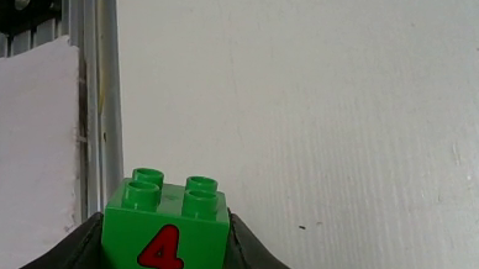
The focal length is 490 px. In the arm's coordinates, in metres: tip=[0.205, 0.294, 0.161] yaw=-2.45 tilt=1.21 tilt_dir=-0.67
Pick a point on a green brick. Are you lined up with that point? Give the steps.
Green brick: at (163, 232)
Where the gripper would land if it went straight down: (166, 225)
Offset right in the picture ≈ 0.013 m
Offset up in the picture ≈ -0.006 m
Picture right, in the arm's axes = (cos(yaw), sin(yaw)) = (cos(-2.45), sin(-2.45)) = (-0.770, -0.638)
Picture up, in the arm's axes = (-sin(yaw), cos(yaw)) = (0.638, -0.770)
Move = offset right · picture right + offset up · picture up = 0.013 · (-0.770, -0.638) + (-0.006) · (0.638, -0.770) = (-0.014, -0.004) m
Goal = tip + move = (0.205, 0.294) + (-0.014, -0.004) = (0.191, 0.290) m
Distance to move = √((-0.014)² + (-0.004)²) = 0.015 m
Lined up (within 0.02 m)? 0.015 < 0.02, so yes
